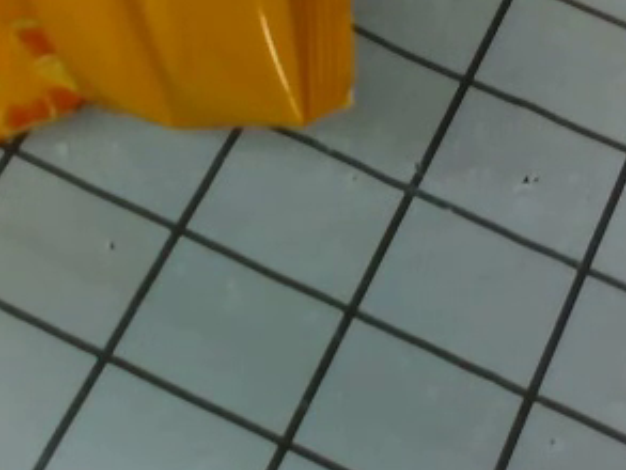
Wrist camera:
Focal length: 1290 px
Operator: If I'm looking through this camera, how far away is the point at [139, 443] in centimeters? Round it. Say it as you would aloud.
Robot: twenty-nine centimetres
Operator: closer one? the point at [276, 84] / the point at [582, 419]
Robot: the point at [276, 84]
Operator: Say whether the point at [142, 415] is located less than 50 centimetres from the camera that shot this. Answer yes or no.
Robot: yes
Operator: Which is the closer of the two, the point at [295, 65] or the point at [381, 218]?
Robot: the point at [295, 65]
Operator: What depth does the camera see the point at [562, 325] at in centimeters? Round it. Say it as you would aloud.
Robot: thirty-three centimetres
